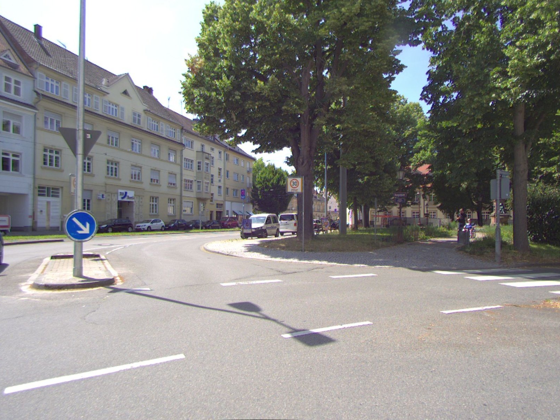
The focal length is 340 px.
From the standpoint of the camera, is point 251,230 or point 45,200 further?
point 45,200

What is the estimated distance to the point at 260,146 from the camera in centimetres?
1939

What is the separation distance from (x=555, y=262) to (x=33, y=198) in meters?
36.9

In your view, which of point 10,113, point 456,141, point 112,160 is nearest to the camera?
point 456,141

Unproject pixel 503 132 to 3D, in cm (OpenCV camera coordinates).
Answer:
(912, -305, 1464)

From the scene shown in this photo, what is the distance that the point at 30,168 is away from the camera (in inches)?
1181

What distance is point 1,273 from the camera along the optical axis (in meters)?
7.13

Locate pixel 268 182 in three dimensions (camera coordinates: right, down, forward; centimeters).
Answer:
(-229, -495, 6518)

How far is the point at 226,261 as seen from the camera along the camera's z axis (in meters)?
11.0

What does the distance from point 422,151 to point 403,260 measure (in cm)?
3000

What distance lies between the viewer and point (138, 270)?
8.26 metres

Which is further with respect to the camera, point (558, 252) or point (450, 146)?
point (450, 146)

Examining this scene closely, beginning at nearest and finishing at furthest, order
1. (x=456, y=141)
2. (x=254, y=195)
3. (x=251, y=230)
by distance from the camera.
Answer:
(x=456, y=141) < (x=251, y=230) < (x=254, y=195)

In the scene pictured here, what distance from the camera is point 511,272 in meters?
10.5

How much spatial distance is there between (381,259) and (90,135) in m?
35.3

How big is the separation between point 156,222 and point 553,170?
117 feet

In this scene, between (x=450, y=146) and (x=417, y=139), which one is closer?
(x=450, y=146)

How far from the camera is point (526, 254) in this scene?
14.0 meters

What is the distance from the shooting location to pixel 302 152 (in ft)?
53.4

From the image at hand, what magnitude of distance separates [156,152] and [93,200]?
1261 centimetres

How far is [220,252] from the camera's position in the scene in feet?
43.7

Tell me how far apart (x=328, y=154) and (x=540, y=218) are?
13.1 m

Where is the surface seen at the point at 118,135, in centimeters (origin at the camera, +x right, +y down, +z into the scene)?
(-1904, -850, 3979)
